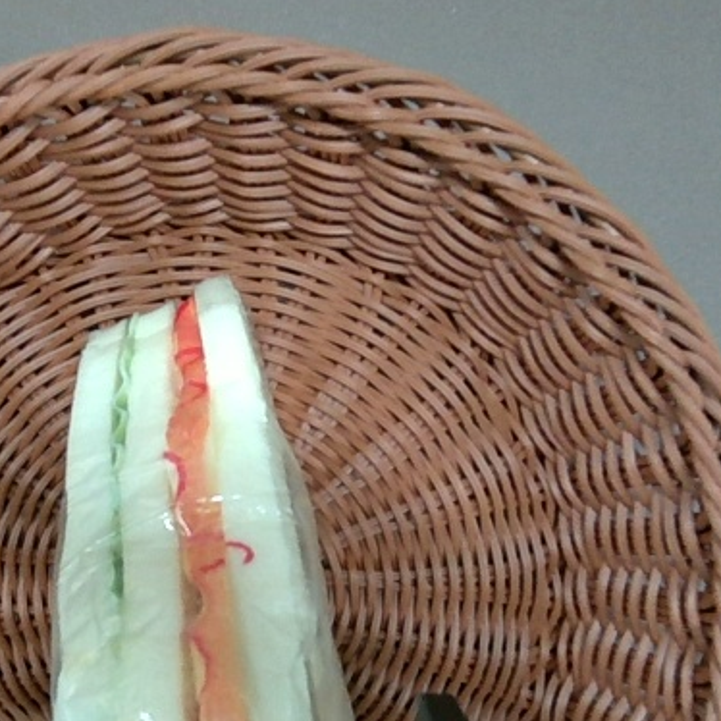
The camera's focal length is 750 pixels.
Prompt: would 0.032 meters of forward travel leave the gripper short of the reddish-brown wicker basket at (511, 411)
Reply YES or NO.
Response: YES

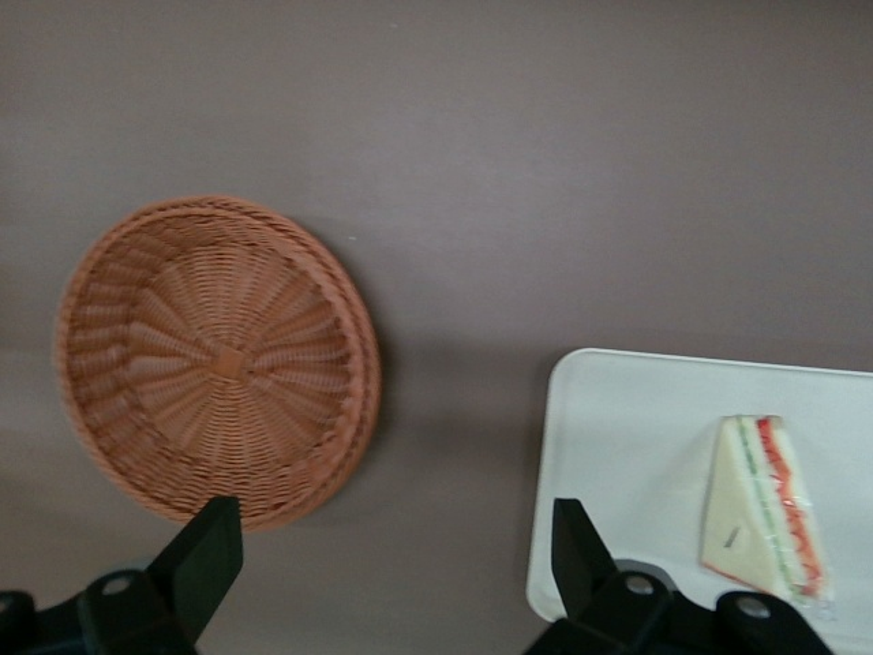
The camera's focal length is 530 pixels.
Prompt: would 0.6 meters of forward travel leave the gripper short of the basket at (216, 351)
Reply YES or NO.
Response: NO

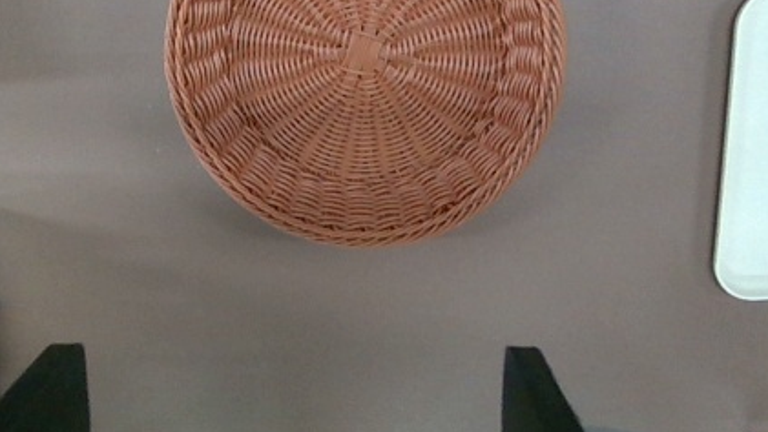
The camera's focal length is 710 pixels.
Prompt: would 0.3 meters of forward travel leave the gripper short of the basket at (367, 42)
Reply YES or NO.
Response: YES

